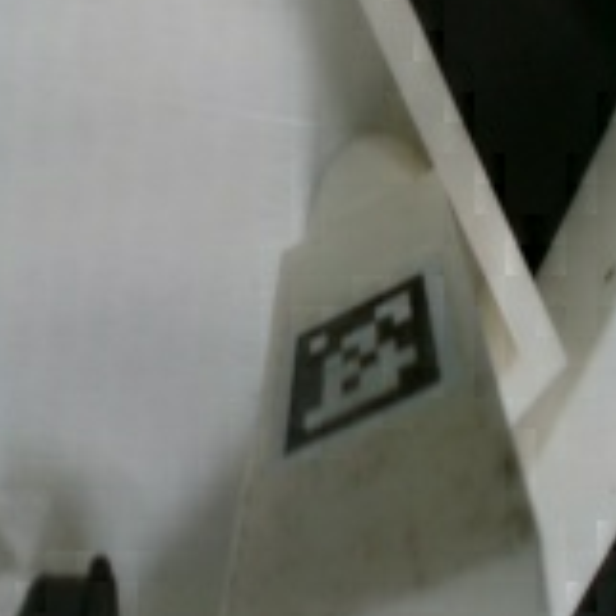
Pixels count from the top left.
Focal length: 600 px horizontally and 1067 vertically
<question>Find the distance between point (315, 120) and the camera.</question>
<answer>0.136 metres.</answer>
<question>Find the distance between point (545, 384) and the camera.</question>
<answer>0.120 metres.</answer>
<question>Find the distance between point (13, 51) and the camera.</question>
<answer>0.137 metres.</answer>
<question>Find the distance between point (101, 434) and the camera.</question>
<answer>0.156 metres.</answer>
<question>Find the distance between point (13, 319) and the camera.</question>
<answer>0.150 metres.</answer>
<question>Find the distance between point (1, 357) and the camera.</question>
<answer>0.153 metres.</answer>
